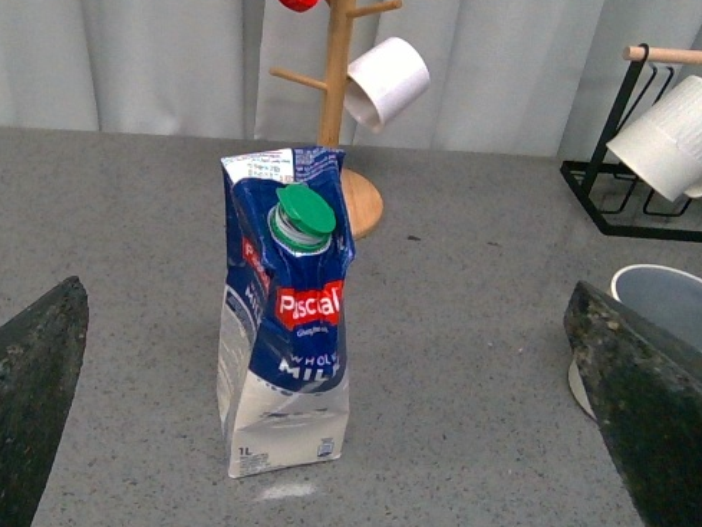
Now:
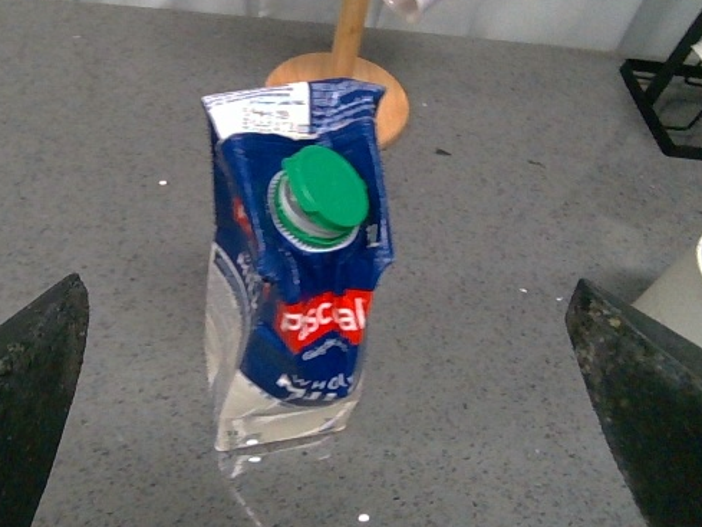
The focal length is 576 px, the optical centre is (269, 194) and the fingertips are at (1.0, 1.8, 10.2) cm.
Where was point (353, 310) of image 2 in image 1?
[331, 298]
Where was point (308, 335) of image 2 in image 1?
[299, 317]
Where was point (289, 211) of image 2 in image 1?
[282, 227]
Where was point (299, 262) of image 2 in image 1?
[291, 263]
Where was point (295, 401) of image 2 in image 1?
[293, 384]
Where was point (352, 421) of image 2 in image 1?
[346, 450]
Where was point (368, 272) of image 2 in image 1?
[339, 268]
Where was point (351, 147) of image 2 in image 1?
[322, 188]
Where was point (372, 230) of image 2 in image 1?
[340, 240]
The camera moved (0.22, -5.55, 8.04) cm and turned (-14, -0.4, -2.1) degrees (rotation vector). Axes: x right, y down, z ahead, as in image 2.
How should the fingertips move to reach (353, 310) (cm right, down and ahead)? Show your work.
In image 1: (331, 298)
Lens distortion: small
With the camera's turn undone = (331, 298) rotated by (14, 0.4, 2.1) degrees = (333, 158)
Shift in y = 158 − 310 = -152 px
Pixels from centre = 158 − 194 = -36 px
Depth = (focal length × move down − pixels from centre × move ahead) ÷ shift = (576 × (-5.55) − (-36) × 8.04) ÷ (-152) = (-3196.8 − (-289.44)) ÷ (-152) = -2907.36 ÷ (-152) = 19.1 cm
Right of the camera = (x − centre x) × depth ÷ focal length = (353 − 269) × 19.1 ÷ 576 = 2.8 cm
Down from the camera = (y − centre y) × depth ÷ focal length = (310 − 194) × 19.1 ÷ 576 = 3.8 cm
From the fingertips = (right, down, depth) − fingertips = (2.8, 3.8, 19.1) − (1.0, 1.8, 10.2) = (1.8, 2.0, 8.9) cm
Between the fingers? no
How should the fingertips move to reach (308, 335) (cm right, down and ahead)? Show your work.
In image 1: (299, 317)
Lens distortion: small
With the camera's turn undone = (299, 317) rotated by (14, 0.4, 2.1) degrees = (300, 176)
Shift in y = 176 − 335 = -159 px
Pixels from centre = 176 − 194 = -18 px
Depth = (focal length × move down − pixels from centre × move ahead) ÷ shift = (576 × (-5.55) − (-18) × 8.04) ÷ (-159) = (-3196.8 − (-144.72)) ÷ (-159) = -3052.08 ÷ (-159) = 19.2 cm
Right of the camera = (x − centre x) × depth ÷ focal length = (308 − 269) × 19.2 ÷ 576 = 1.3 cm
Down from the camera = (y − centre y) × depth ÷ focal length = (335 − 194) × 19.2 ÷ 576 = 4.7 cm
From the fingertips = (right, down, depth) − fingertips = (1.3, 4.7, 19.2) − (1.0, 1.8, 10.2) = (0.3, 2.9, 9.0) cm
Between the fingers? no
